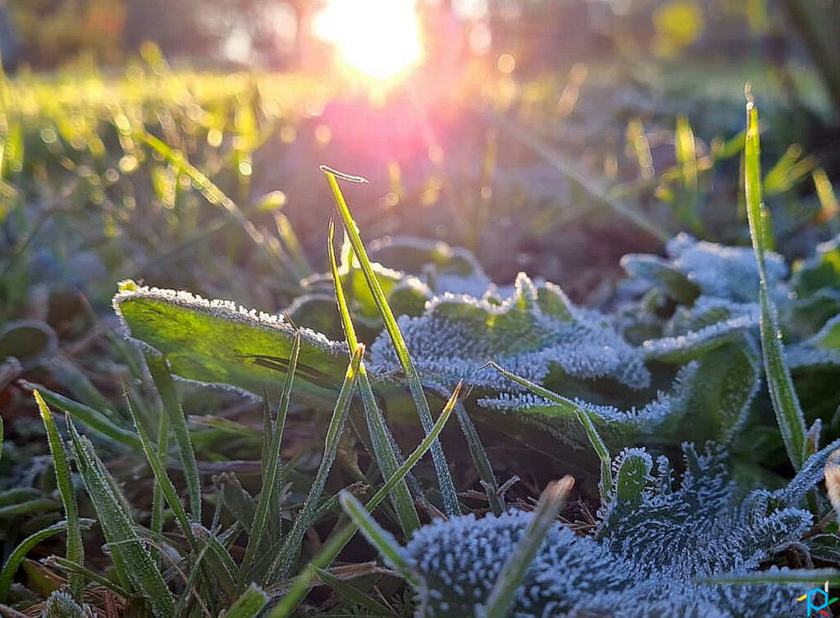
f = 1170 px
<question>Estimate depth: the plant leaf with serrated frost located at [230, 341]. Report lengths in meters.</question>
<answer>about 0.199 m</answer>
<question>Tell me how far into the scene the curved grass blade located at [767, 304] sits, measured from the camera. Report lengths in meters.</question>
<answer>about 0.203 m</answer>
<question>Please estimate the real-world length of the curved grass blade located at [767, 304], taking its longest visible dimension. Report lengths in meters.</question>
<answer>about 0.064 m</answer>
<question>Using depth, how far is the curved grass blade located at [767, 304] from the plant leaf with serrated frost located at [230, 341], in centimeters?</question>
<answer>about 9.3 cm</answer>
